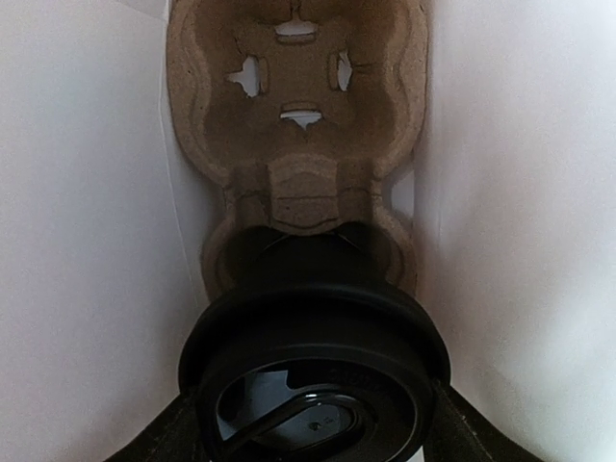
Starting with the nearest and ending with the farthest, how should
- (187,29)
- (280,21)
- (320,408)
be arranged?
(320,408) < (187,29) < (280,21)

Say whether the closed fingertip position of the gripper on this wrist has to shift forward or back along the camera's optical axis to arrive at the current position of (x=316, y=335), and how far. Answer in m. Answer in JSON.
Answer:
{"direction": "back", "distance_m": 0.026}

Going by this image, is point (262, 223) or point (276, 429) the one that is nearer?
point (276, 429)

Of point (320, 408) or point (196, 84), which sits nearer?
point (320, 408)

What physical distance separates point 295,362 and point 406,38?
0.117 metres

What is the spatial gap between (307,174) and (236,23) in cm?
7.3

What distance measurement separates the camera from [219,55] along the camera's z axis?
11.4 cm

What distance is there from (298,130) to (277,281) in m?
0.081

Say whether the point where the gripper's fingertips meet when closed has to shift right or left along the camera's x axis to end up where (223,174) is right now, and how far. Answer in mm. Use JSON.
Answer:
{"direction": "left", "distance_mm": 36}

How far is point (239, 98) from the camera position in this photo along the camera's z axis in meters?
0.130

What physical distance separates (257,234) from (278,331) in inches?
2.77

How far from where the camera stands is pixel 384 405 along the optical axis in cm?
7.0

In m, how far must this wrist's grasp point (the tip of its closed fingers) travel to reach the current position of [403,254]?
0.071

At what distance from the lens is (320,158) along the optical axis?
12.1 centimetres

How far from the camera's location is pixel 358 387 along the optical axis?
68 millimetres

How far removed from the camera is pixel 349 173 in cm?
12.3

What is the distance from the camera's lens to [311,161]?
0.121 meters

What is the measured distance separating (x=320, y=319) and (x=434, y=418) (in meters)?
0.041

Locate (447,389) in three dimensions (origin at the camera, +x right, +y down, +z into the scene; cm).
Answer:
(3.4, 4.1, 7.1)

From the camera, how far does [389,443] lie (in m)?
0.074

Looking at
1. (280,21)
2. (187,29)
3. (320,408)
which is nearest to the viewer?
(320,408)

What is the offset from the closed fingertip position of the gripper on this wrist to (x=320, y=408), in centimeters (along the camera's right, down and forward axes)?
(0.0, -1.1, -2.1)

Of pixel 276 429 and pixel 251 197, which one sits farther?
pixel 251 197

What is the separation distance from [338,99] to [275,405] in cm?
12.0

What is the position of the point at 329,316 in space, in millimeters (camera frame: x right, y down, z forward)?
(4, 20, 72)

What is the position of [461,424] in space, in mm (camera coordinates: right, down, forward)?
(34, 45, 60)

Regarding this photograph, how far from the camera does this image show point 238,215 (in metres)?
0.129
